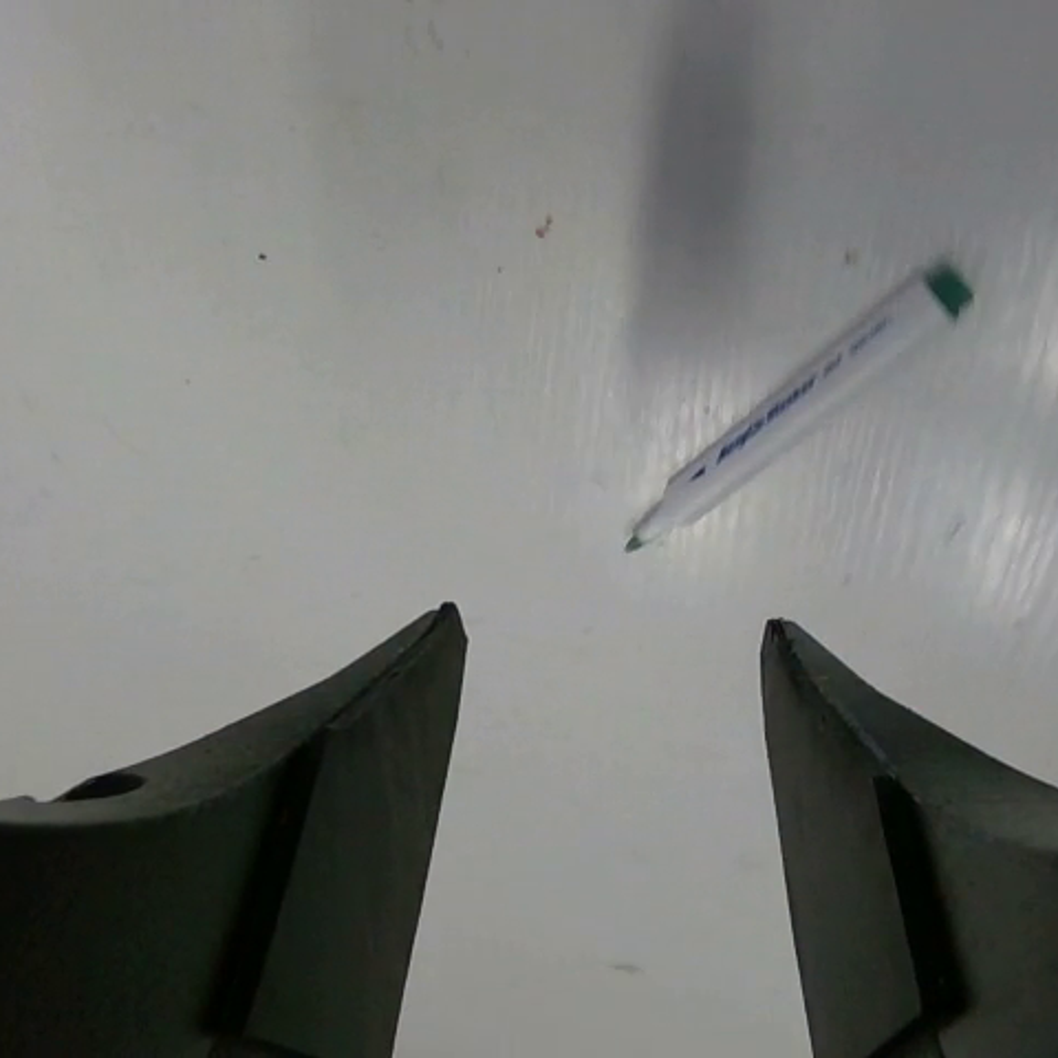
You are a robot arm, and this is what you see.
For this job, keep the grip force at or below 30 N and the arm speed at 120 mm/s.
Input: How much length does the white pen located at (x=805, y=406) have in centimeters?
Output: 11.1
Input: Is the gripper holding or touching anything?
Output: No, its jaws are open and nothing is between them.
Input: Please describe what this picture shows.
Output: Two dark gripper jaws reach in from the bottom of the view over a pale, slightly marked surface, with a white marker that has a green tip and a green end lying at the right.
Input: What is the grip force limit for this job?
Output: 30 N
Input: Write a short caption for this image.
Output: A white marker with green ends lies uncapped in front of an open robot gripper.
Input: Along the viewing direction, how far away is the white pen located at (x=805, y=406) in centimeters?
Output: 22.1
